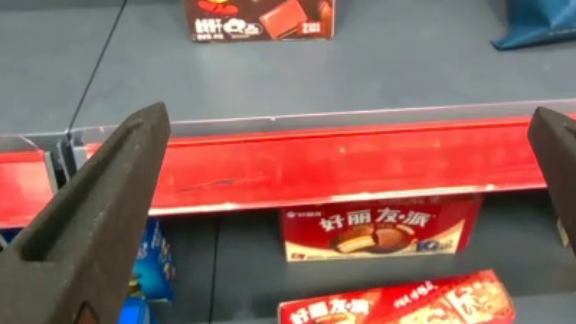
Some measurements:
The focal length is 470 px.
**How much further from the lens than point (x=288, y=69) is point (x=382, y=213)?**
35.5 cm.

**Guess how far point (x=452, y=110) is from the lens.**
23.9 cm.

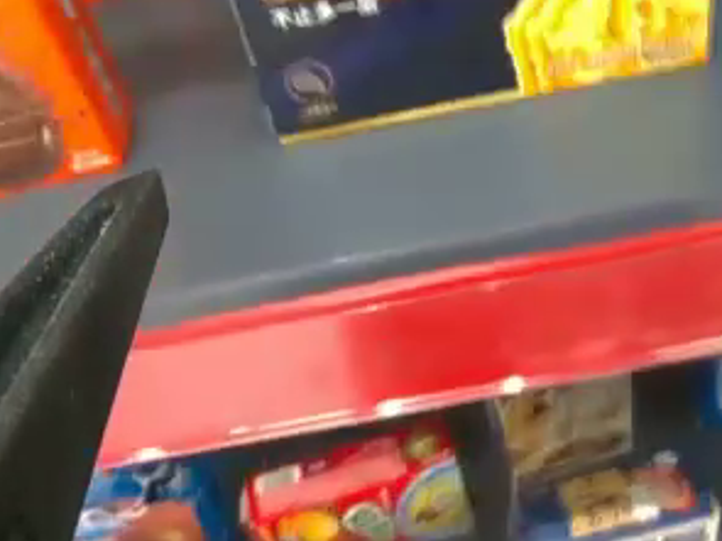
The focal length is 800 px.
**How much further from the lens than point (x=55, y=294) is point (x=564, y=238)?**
13.3 cm.

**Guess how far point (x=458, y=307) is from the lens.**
23.3 cm.

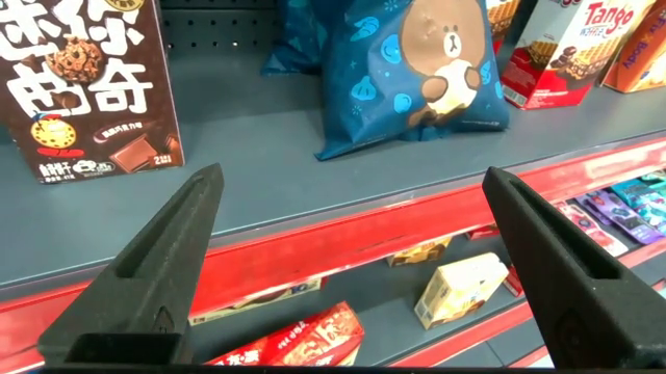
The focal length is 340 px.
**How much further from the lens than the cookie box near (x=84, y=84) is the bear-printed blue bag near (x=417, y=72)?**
6.9 cm.

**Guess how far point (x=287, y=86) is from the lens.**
38.0 cm.

